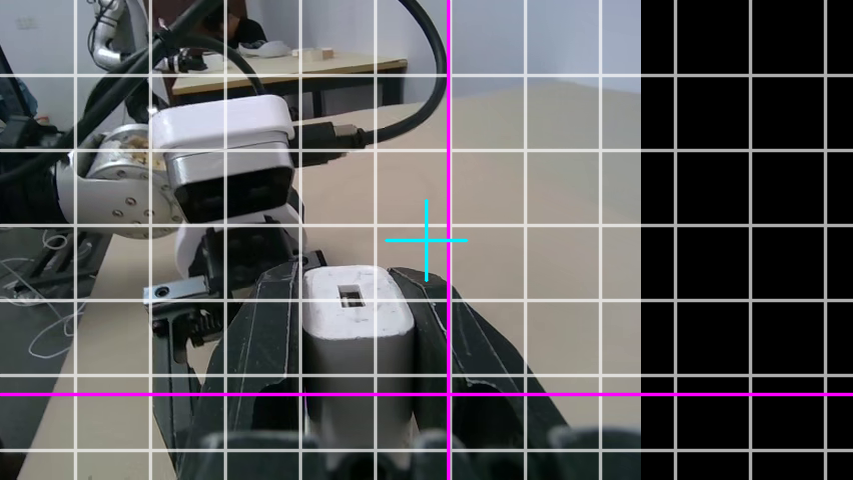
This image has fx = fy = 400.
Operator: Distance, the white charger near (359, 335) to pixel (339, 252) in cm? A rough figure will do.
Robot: ~23 centimetres
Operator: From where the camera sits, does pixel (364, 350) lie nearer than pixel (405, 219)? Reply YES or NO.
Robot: YES
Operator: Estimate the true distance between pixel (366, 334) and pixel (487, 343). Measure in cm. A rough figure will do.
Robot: ~2 centimetres
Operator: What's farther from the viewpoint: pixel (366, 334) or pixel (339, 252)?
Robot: pixel (339, 252)
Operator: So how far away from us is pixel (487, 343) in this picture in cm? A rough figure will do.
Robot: ~6 centimetres
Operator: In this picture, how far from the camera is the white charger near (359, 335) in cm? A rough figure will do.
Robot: ~7 centimetres
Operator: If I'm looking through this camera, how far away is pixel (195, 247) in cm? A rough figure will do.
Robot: ~19 centimetres
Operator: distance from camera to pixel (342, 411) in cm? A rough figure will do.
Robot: ~8 centimetres
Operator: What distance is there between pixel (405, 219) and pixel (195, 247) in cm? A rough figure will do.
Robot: ~21 centimetres
